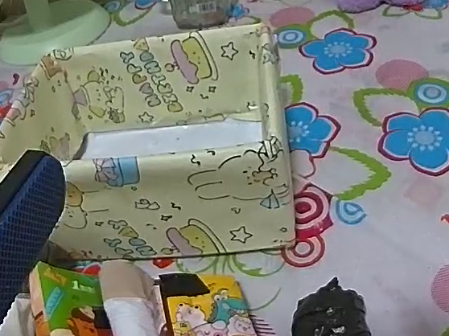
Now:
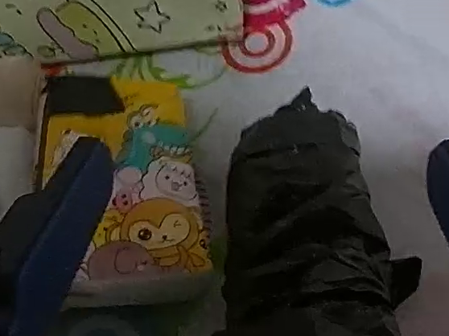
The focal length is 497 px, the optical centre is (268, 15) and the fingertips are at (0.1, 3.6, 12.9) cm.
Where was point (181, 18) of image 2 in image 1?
[258, 235]
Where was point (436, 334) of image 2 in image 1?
out of view
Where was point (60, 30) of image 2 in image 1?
[180, 239]
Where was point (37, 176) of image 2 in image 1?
[168, 330]
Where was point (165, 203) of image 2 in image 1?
out of view
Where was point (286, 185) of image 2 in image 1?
[326, 328]
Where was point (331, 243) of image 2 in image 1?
out of view
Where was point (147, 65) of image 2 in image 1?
[233, 261]
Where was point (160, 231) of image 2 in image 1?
out of view
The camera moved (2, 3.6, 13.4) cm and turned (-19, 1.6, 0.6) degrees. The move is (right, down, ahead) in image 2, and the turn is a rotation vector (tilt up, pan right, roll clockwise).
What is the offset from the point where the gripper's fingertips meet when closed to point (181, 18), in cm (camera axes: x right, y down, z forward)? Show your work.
Same point in image 1: (258, 235)
Lens distortion: significant, but it mostly cancels in the depth
With the camera's turn undone = (258, 235) rotated by (19, -1.6, -0.6) degrees = (247, 58)
Shift in x = 247 - 181 = 66 px
Pixels from centre = 247 - 268 = -21 px
Depth = (focal length · move right - pixels from centre · move ahead) / shift = (497 · 2 - (-21) · 13.4) / 66 = (994 - (-281.4)) / 66 = 1275.4 / 66 = 19.3 cm
Right of the camera = (x - centre x) · depth / focal length = (181 - 268) · 19.3 / 497 = -3.4 cm
Down from the camera = (y - centre y) · depth / focal length = (18 - 15) · 19.3 / 497 = 0.1 cm
From the fingertips = (right, down, depth) - fingertips = (-3.4, 0.1, 19.3) - (0.1, 3.6, 12.9) = (-3.5, -3.5, 6.4) cm
Between the fingers? no
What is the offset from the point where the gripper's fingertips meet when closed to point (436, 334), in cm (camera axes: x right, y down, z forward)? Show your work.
Same point in image 1: out of view, so can't triangulate
Depth by eye ≈ 11.6 cm
Right of the camera ≈ 4.8 cm
Down from the camera ≈ 9.2 cm
From the fingertips = (right, down, depth) - fingertips = (4.8, 9.2, 11.6) - (0.1, 3.6, 12.9) = (4.7, 5.6, -1.3) cm
Between the fingers? no
